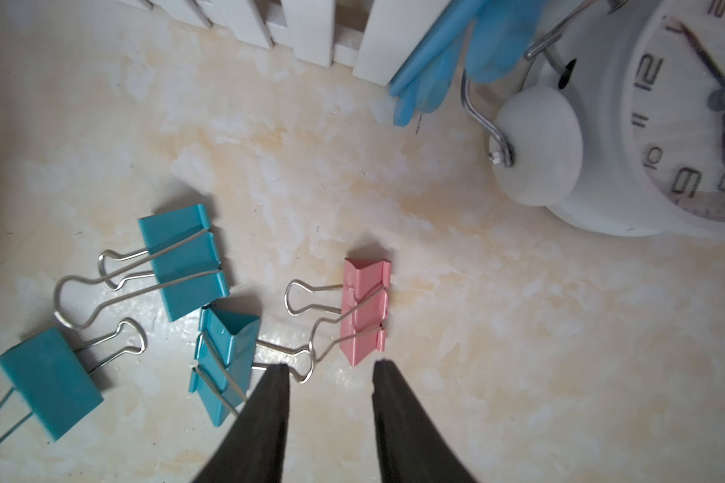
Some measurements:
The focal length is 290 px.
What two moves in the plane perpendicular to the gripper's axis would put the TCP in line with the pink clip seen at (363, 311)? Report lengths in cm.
1.8cm right / 2.0cm down
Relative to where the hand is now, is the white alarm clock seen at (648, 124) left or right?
Right
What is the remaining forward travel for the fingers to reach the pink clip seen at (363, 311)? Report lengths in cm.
5.5cm
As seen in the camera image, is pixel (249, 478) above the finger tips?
No
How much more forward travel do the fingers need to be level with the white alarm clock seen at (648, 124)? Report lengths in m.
0.056m
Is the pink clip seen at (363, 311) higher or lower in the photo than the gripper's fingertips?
Higher
